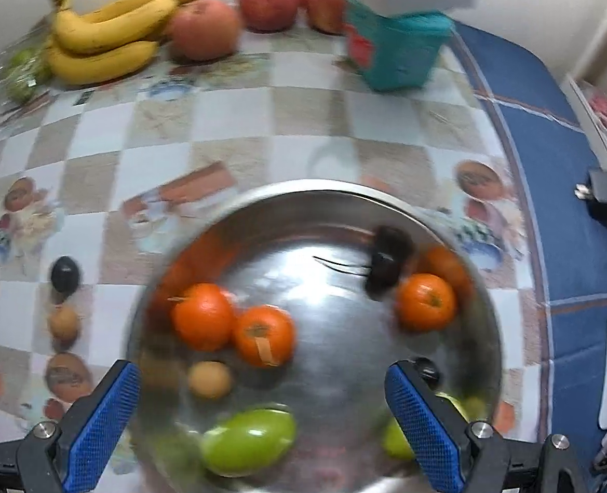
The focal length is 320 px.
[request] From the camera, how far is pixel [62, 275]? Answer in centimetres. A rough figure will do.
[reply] 19 cm
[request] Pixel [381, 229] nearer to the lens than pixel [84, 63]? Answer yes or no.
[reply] yes
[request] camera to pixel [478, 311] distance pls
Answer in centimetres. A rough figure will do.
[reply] 18 cm
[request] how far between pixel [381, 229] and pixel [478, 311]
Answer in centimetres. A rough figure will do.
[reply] 8 cm
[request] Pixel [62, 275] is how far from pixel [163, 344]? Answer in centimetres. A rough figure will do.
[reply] 10 cm
